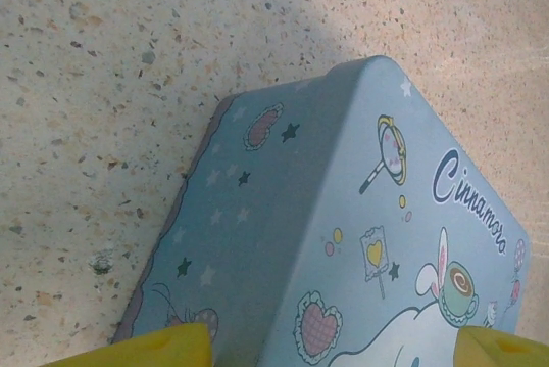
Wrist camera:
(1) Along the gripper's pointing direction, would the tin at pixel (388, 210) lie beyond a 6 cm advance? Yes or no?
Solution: no
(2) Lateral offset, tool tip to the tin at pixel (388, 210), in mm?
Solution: right: 16 mm
